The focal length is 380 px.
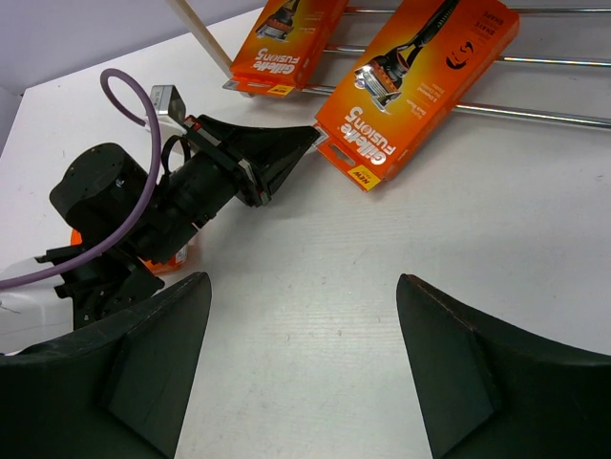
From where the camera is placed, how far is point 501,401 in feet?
0.220

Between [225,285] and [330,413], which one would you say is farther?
[225,285]

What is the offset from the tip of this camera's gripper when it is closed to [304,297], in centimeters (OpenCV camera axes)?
(0.3, 5.1, 22.7)

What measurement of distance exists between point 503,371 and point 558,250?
29.3 centimetres

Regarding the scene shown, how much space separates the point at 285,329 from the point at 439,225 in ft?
0.585

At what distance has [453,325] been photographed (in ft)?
0.293

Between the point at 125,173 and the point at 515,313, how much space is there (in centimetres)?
32.7

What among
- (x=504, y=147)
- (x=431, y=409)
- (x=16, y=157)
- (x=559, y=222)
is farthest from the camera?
(x=16, y=157)

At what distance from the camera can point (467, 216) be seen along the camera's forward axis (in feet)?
1.119

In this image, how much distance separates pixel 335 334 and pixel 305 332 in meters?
0.031

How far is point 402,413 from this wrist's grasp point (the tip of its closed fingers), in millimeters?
223

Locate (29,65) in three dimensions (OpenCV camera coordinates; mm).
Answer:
(-536, -317, 726)

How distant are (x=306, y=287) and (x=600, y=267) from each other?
246mm

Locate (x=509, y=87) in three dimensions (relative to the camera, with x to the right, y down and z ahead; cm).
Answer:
(20.3, -13.9, 36.8)

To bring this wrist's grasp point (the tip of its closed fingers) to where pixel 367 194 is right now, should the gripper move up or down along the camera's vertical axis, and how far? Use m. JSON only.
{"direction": "up", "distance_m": 0.053}

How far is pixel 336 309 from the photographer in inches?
14.15

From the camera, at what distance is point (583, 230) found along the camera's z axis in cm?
30.1

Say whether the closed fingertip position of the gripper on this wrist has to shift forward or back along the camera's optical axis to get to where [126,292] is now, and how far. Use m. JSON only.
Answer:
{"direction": "forward", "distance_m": 0.164}

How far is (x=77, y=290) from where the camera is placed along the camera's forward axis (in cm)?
29.6

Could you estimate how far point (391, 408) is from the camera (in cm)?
31.1

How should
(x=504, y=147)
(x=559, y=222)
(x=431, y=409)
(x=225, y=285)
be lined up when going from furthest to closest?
(x=225, y=285)
(x=504, y=147)
(x=559, y=222)
(x=431, y=409)

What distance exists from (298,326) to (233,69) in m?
0.312

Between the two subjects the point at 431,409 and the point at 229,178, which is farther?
the point at 229,178

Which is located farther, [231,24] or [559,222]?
[231,24]

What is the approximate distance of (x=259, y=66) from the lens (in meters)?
0.438

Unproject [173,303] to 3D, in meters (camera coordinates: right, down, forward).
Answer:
(-0.038, 0.022, 0.109)

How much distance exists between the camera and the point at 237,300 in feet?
1.329
